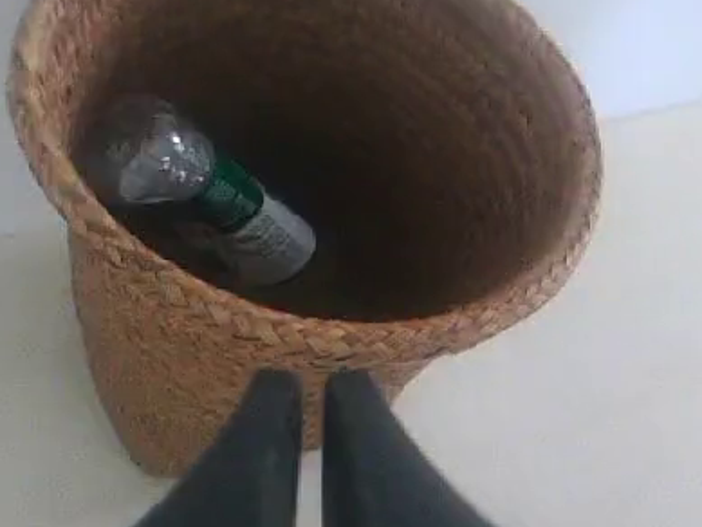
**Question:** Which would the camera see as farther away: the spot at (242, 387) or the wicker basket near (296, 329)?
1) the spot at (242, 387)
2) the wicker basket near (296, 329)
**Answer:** 1

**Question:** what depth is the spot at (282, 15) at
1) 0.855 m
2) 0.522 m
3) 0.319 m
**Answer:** 2

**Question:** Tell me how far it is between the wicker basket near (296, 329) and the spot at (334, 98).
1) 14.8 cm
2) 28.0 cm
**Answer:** 2

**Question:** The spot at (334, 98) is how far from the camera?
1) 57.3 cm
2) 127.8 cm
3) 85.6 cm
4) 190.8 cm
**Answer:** 1

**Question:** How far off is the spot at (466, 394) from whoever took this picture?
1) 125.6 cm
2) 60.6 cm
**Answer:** 2

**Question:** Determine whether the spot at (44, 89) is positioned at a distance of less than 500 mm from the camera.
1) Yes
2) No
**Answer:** 1

